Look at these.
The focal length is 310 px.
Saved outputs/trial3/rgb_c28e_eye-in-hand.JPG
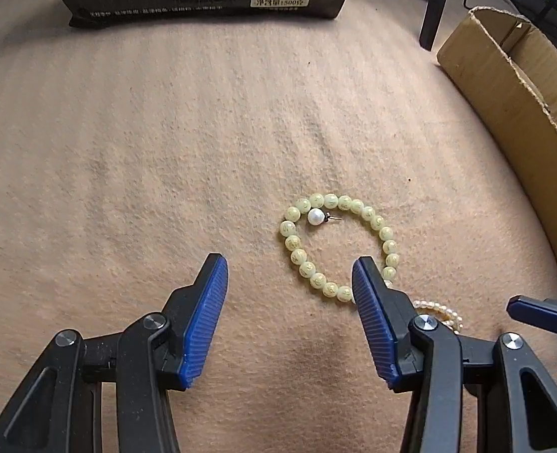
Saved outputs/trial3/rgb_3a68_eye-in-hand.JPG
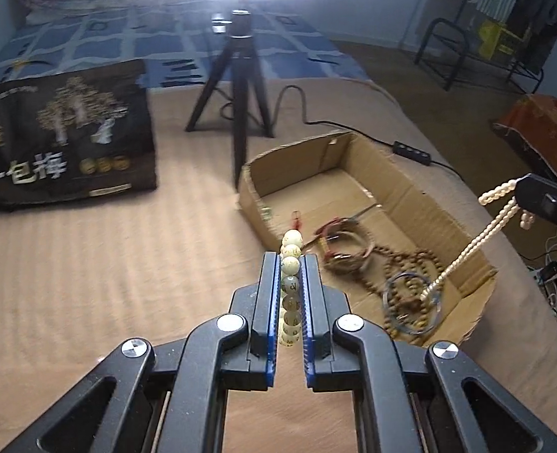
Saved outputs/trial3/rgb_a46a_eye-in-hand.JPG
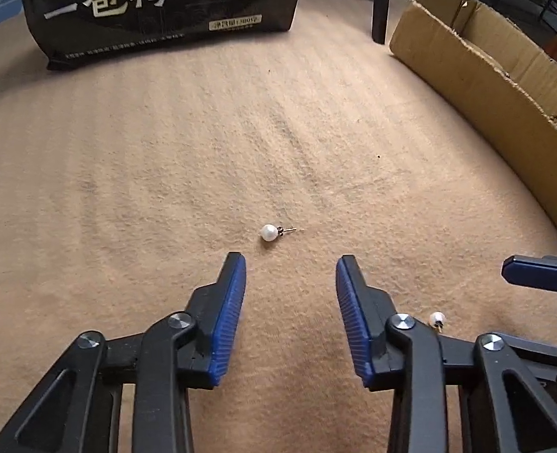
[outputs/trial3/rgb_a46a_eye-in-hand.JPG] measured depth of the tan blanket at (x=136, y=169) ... 0.166 m.
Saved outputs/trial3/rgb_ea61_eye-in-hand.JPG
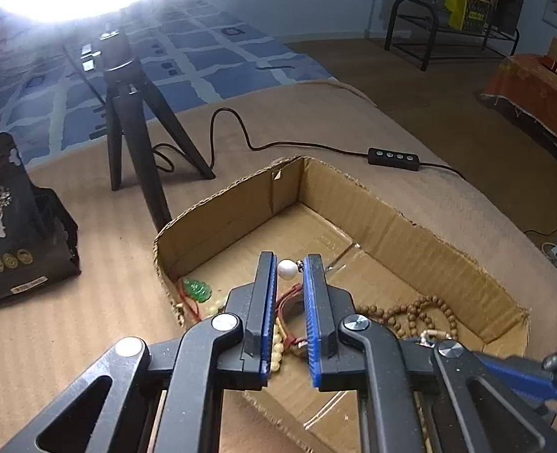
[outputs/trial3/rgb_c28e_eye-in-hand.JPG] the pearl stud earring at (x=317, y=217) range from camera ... 0.157 m.
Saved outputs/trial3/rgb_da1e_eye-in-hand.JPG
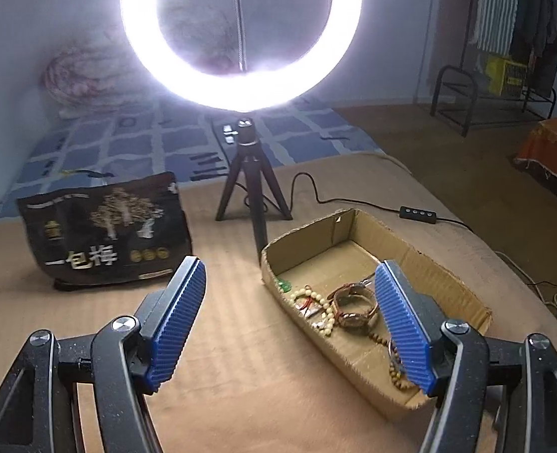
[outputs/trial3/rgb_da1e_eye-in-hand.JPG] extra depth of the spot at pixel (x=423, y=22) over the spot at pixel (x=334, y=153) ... 0.871 m.
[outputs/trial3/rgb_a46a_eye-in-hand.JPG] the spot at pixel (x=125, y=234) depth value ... 0.149 m.
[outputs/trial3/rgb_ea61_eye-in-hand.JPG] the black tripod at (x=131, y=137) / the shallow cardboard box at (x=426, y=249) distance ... 0.258 m.
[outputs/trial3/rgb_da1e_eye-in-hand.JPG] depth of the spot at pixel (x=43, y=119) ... 0.819 m.
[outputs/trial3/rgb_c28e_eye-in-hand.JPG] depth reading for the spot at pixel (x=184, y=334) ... 0.076 m.
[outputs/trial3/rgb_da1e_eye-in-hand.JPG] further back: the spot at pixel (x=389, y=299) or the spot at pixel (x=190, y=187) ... The spot at pixel (x=190, y=187).
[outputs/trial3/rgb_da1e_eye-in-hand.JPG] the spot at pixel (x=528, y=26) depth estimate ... 1.254 m.
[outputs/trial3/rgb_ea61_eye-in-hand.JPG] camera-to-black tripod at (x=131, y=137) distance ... 0.220 m.
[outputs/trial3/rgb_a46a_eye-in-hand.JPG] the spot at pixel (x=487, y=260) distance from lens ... 0.166 m.
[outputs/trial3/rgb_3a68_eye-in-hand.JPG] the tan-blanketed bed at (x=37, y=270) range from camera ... 0.248 m.
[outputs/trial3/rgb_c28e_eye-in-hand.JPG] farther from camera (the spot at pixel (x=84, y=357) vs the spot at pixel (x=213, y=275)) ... The spot at pixel (x=213, y=275).
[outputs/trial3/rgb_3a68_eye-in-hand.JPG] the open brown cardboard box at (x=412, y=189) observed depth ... 0.338 m.
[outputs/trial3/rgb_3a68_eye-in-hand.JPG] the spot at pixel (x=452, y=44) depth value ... 1.461 m.
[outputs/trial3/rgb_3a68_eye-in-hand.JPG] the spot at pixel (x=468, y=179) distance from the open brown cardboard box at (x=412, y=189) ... 0.950 m.
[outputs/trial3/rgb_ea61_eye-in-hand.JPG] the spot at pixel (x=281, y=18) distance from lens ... 1.433 m.
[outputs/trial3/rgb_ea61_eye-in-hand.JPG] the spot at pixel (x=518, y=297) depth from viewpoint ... 0.256 m.
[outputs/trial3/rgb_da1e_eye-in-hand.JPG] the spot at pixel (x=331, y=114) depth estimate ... 0.925 m.
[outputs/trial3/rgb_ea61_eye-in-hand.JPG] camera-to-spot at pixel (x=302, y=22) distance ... 1.507 m.
